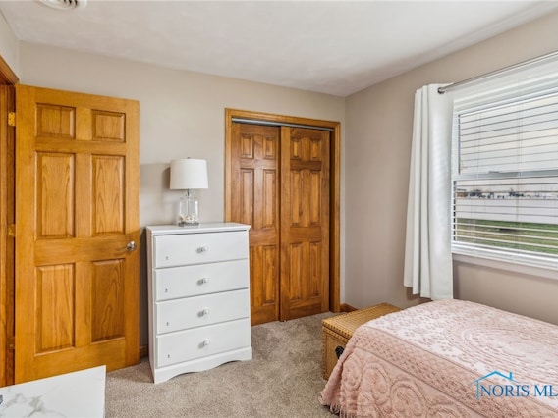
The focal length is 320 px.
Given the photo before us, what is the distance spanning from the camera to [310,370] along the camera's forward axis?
2426 millimetres

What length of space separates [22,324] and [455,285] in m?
3.17

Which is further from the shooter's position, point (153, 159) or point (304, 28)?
point (153, 159)

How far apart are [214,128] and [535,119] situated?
93.8 inches

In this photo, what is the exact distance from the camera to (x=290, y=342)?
286 cm

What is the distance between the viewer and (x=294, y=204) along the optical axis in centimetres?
340

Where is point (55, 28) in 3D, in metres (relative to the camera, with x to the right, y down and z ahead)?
(-1.49, -1.20, 2.04)

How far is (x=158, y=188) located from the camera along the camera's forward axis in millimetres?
2651

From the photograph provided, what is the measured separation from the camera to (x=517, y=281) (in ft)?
7.07

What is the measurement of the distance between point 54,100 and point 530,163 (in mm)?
3230

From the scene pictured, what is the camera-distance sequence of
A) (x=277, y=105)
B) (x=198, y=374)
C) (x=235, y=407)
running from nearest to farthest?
(x=235, y=407) → (x=198, y=374) → (x=277, y=105)

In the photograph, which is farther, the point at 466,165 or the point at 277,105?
the point at 277,105

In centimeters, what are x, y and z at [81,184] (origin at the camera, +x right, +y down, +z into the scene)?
(-144, -17, 224)

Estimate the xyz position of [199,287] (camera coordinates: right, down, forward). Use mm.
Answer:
(-600, 589, 2364)

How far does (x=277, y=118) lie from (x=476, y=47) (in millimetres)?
1699

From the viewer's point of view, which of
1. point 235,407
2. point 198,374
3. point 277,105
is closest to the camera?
point 235,407

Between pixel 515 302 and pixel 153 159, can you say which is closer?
pixel 515 302

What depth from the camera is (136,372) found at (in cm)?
234

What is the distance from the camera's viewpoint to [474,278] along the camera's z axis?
7.89ft

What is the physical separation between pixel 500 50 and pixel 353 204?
5.91 feet

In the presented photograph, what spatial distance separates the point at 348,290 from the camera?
3614 millimetres

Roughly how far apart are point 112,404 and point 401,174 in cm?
285

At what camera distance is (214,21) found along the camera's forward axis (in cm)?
201
